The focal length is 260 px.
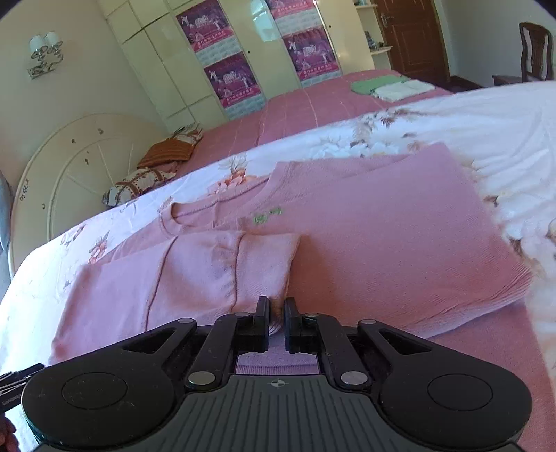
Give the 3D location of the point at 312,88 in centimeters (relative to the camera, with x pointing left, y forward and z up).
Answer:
(-23.0, 152.3, 103.2)

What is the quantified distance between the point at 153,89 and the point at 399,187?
2.497 meters

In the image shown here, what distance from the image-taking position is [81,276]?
0.331 metres

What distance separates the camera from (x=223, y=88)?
6.517 ft

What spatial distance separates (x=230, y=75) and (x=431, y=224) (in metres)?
2.315

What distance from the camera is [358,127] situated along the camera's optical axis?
0.332m

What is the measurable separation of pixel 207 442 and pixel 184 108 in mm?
2557

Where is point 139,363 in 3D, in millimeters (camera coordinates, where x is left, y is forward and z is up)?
(38, 58, -33)

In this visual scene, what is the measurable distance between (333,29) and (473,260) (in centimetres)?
237.7

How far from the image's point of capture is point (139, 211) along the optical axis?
427 mm

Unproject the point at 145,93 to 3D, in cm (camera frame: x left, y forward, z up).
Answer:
(122.2, 188.0, 136.0)

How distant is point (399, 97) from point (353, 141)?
92.5 cm

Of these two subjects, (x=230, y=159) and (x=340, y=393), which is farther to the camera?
(x=230, y=159)

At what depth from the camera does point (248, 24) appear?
5.231 ft

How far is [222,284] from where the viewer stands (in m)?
0.189

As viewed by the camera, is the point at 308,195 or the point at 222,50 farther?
the point at 222,50

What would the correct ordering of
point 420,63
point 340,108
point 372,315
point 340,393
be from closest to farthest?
point 340,393 → point 372,315 → point 340,108 → point 420,63

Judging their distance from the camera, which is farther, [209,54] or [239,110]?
[239,110]

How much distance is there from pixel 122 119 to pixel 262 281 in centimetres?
200.9

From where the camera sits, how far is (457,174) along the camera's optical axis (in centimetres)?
20.0

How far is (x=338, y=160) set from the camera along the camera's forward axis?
0.942 ft

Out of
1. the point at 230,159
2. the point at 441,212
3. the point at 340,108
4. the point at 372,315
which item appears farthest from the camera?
the point at 340,108

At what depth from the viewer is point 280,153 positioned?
35.6 cm
